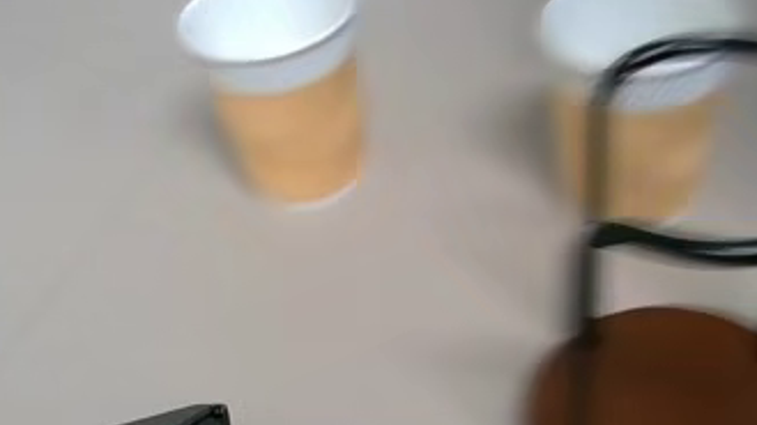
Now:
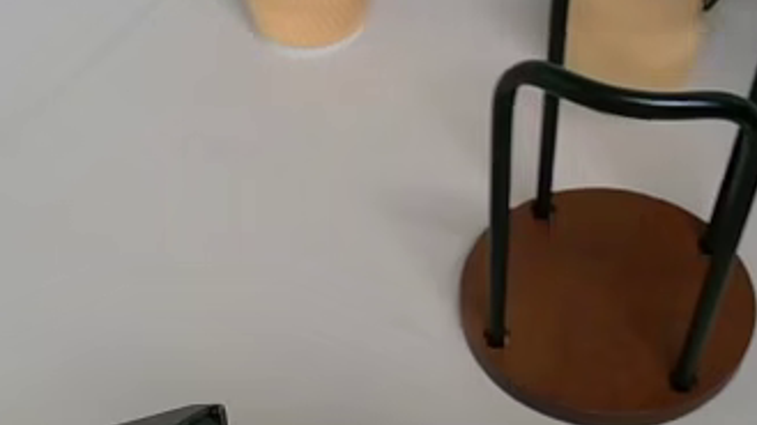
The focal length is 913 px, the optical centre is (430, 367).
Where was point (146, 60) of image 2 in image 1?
[143, 238]
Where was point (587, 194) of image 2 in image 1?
[629, 316]
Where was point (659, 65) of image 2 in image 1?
[675, 176]
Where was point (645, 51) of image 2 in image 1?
[661, 165]
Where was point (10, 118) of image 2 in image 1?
[10, 316]
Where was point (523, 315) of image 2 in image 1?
out of view
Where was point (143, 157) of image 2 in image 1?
[157, 339]
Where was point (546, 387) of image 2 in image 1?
out of view
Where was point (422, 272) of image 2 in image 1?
[472, 423]
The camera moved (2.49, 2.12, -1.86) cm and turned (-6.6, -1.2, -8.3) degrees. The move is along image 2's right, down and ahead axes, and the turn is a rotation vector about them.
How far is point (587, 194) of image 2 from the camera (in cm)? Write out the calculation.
In image 1: (629, 316)
Lens distortion: small
Without the rotation = (629, 316) rotated by (6.6, 1.2, 8.3) degrees = (665, 241)
Shift in x = 665 - 587 = 78 px
Pixels from centre = 665 - 430 = 235 px
Depth = (focal length * move right - pixels from centre * move ahead) / shift = (913 * 2.49 - 235 * (-1.86)) / 78 = (2273.37 - (-437.1)) / 78 = 2710.47 / 78 = 34.7 cm
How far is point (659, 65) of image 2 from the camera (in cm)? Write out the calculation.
In image 1: (675, 176)
Lens distortion: small
Without the rotation = (675, 176) rotated by (6.6, 1.2, 8.3) degrees = (737, 103)
Shift in x = 737 - 659 = 78 px
Pixels from centre = 737 - 430 = 307 px
Depth = (focal length * move right - pixels from centre * move ahead) / shift = (913 * 2.49 - 307 * (-1.86)) / 78 = (2273.37 - (-571.02)) / 78 = 2844.39 / 78 = 36.5 cm
